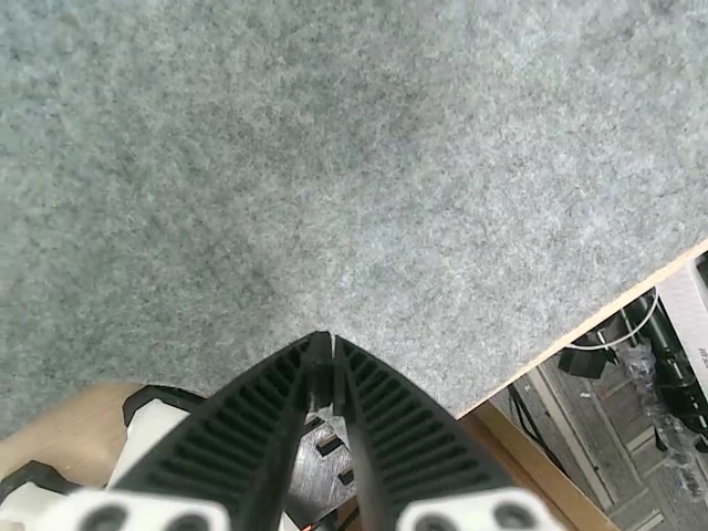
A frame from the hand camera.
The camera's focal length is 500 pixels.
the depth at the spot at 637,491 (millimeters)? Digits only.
1107
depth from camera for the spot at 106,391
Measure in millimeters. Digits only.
190
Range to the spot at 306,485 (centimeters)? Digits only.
21
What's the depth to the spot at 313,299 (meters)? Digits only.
0.19
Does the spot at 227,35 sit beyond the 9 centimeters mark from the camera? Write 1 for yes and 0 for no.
1
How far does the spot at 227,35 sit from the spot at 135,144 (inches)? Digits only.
2
